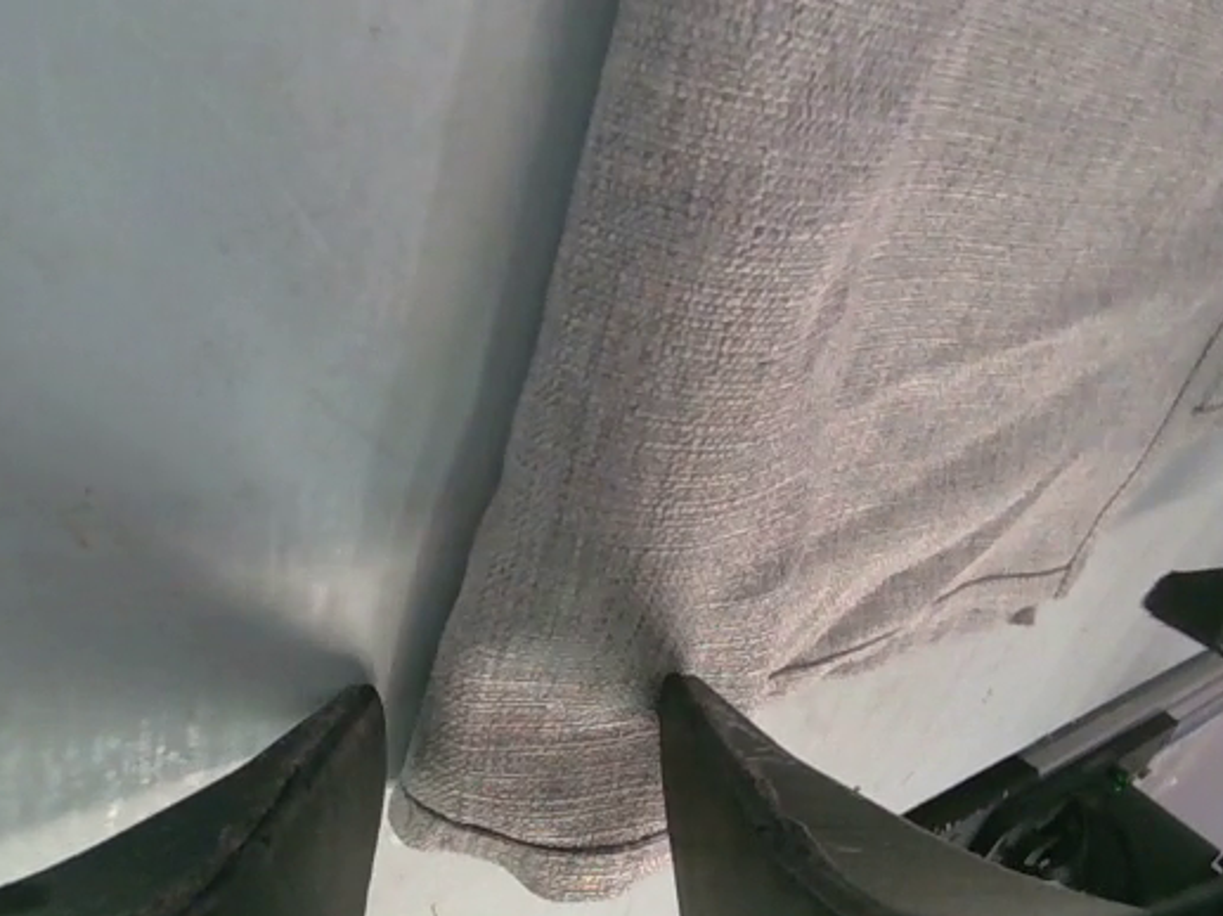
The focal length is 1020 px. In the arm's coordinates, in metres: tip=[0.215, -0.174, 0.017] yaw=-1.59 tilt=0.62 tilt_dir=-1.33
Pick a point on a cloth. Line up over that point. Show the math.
Cloth: at (952, 223)
Where the gripper would land: (505, 693)
Offset right in the image ≈ 0.093 m
Offset up in the image ≈ 0.046 m
Image right, in the arm's axes = (cos(yaw), sin(yaw)) = (cos(-1.59), sin(-1.59)) = (-0.019, -1.000)
Image up, in the arm's axes = (-sin(yaw), cos(yaw)) = (1.000, -0.019)
Move = offset right · image right + offset up · image up = 0.093 · (-0.019, -1.000) + 0.046 · (1.000, -0.019) = (0.044, -0.094) m
Goal = tip + move = (0.215, -0.174) + (0.044, -0.094) = (0.259, -0.268) m
Length of the move = √(0.044² + (-0.094)²) = 0.104 m
Already lined up (within 0.02 m)? 0.104 ≥ 0.02, so no
